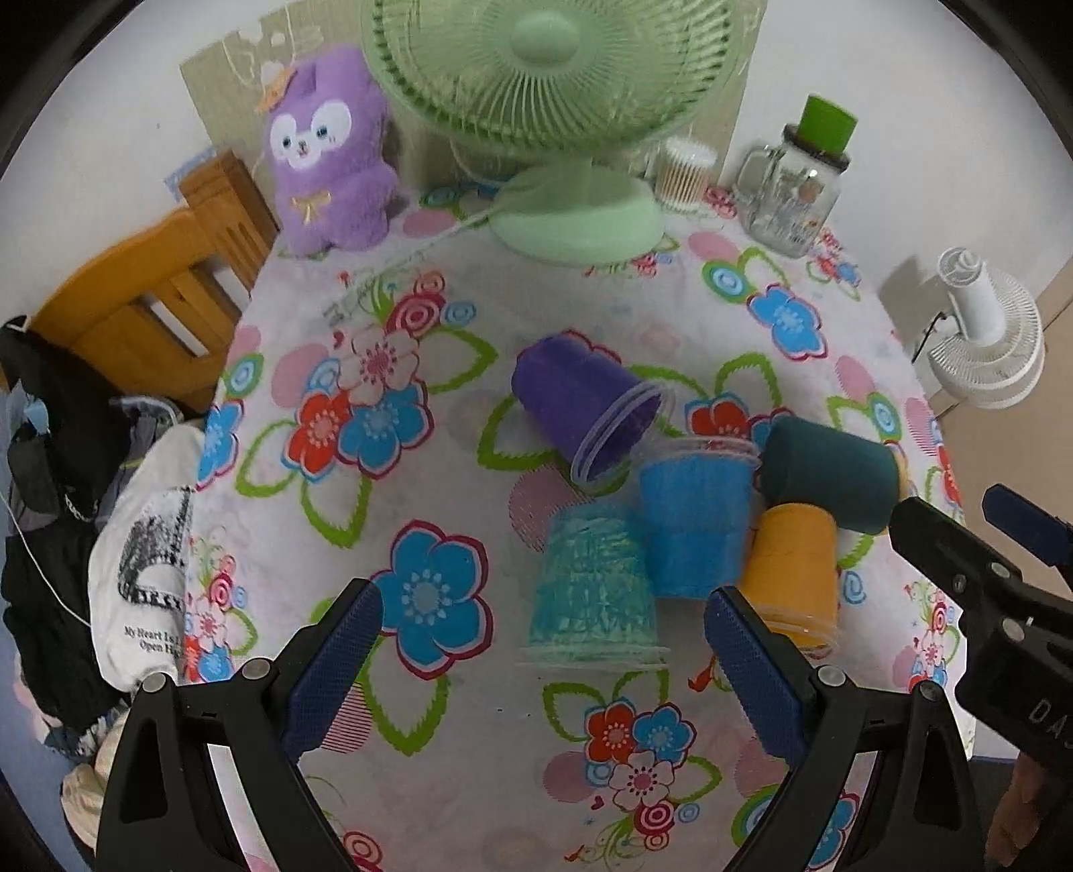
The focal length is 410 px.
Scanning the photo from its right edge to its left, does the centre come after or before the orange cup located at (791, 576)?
After
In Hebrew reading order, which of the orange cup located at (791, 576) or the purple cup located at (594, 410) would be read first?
The orange cup
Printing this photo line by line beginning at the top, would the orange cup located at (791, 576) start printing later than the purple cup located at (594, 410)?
Yes
